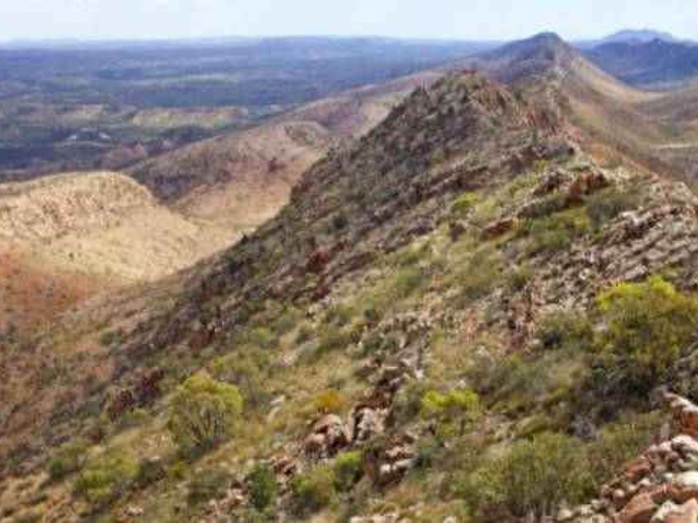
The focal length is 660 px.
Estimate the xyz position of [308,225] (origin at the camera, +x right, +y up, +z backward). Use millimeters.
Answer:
(-2356, 2109, -39068)

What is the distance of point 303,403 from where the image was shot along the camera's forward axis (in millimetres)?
17472

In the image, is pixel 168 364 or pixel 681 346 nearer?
pixel 681 346

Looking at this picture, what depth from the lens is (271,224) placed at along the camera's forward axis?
4442 centimetres

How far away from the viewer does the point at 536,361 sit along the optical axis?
12.7 metres

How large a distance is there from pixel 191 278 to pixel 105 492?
30.5 m

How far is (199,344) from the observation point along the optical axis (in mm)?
30647

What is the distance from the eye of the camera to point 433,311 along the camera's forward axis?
19420mm

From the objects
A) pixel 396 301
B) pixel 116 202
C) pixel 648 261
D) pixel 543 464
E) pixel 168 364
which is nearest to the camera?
pixel 543 464

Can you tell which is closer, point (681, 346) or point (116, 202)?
point (681, 346)

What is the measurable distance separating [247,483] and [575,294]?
848 centimetres

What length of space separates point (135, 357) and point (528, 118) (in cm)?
3141

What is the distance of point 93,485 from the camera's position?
18351mm

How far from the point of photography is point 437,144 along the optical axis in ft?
135

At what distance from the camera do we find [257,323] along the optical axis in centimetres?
2715

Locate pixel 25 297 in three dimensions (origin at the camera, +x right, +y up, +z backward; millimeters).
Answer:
(-25560, -2826, -52742)

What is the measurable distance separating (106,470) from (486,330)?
11.1 m

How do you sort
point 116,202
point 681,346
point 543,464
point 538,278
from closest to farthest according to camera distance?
point 543,464 < point 681,346 < point 538,278 < point 116,202

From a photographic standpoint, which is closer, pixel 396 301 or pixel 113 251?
pixel 396 301

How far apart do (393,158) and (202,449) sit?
96.4ft

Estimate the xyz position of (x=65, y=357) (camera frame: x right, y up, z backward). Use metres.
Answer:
(-17.57, -5.95, -41.35)

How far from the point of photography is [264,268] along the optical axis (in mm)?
35818

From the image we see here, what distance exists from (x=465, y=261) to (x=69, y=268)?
4442 centimetres
